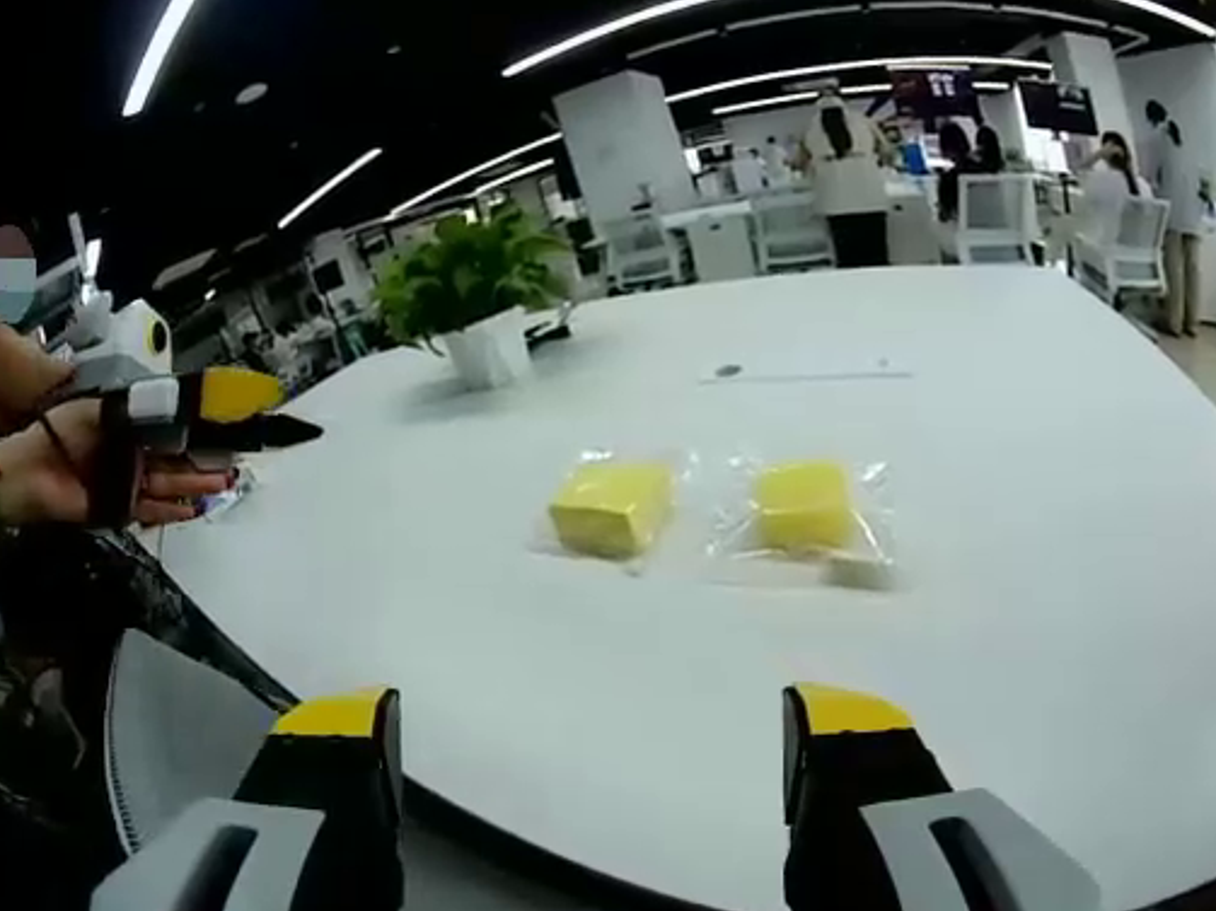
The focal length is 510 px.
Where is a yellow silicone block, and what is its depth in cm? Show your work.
Pixel: (612, 508)
Edges: (549, 509), (670, 509)
Span in the image = 670 - 549 = 121 px
True span ≈ 10.3 cm
Depth = focal length * true span / span in the image = 510 * 10.3 / 121 = 43.4 cm
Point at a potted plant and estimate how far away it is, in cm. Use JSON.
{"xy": [460, 286], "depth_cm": 77.1}
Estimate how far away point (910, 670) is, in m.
0.237
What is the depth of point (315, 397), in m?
1.594
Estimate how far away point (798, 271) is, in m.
2.878
